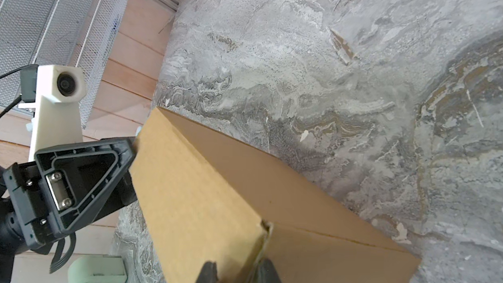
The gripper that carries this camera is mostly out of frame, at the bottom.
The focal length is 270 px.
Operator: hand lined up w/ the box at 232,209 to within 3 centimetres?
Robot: Yes.
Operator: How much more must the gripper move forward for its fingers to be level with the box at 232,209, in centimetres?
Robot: 1.9 centimetres.
